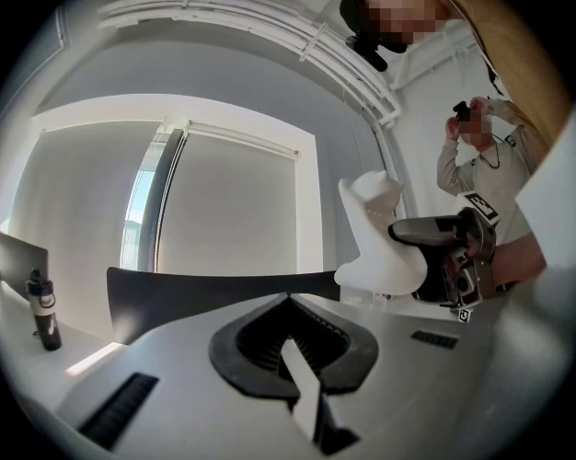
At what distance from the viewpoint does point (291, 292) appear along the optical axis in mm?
439

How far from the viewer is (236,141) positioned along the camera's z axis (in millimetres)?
700

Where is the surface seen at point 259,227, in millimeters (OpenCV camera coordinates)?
(-148, -12, 699)

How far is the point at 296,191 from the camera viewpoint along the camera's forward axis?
848 mm

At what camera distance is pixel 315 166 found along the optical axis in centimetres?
72.0

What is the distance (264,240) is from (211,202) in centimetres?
32.0

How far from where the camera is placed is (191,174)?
0.575 m

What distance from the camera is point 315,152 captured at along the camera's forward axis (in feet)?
2.395

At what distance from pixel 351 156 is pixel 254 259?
1003 mm

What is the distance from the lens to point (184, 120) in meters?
0.541

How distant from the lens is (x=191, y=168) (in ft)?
1.893

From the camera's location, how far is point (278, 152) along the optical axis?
82.6 centimetres

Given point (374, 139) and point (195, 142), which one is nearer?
point (195, 142)

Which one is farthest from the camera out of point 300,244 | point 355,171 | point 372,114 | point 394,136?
point 394,136

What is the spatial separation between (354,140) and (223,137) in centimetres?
108.7

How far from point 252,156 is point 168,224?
0.566m

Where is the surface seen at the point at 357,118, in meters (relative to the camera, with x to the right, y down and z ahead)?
(0.823, -1.331, 1.278)

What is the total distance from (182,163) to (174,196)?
7.16 inches

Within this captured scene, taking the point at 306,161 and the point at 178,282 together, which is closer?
the point at 178,282

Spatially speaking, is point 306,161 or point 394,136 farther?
point 394,136

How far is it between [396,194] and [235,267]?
63.8 cm

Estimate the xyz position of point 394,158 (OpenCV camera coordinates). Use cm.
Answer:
(135.7, -91.3, 139.9)

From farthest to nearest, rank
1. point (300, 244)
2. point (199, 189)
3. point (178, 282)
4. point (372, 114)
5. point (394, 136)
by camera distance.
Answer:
point (394, 136), point (372, 114), point (300, 244), point (199, 189), point (178, 282)
